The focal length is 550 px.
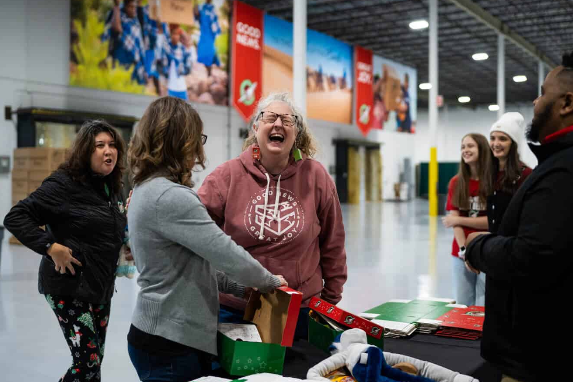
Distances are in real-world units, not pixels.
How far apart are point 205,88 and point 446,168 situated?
64.6 ft

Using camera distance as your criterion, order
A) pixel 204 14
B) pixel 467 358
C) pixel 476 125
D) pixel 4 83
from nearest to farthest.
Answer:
pixel 467 358
pixel 4 83
pixel 204 14
pixel 476 125

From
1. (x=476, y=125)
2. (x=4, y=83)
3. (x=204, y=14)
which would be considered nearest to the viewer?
(x=4, y=83)

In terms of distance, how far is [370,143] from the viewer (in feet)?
80.4

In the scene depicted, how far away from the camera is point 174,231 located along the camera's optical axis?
164cm

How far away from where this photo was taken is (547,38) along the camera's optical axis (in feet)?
69.6

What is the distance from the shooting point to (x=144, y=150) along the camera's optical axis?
1739 millimetres

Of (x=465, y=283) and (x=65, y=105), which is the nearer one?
(x=465, y=283)

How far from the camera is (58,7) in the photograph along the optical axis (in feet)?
38.0

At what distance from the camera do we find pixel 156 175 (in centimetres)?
172

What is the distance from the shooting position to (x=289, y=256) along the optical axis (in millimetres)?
2143

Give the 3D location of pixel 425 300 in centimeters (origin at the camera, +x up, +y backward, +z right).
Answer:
(-59, -292, 74)

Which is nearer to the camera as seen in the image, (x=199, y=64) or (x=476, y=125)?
(x=199, y=64)

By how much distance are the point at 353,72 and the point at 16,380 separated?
17.0 metres

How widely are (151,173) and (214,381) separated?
665 millimetres

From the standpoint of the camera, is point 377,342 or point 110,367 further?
point 110,367

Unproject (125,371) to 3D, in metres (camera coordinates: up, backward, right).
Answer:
(-1.15, -3.49, -1.02)

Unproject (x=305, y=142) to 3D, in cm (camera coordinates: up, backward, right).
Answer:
(22, -241, 9)

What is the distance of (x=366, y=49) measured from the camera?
19.8 m

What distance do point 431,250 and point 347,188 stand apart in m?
13.8

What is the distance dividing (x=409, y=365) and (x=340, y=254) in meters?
0.66

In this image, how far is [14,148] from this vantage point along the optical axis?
36.4 feet

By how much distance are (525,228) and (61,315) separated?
194 cm
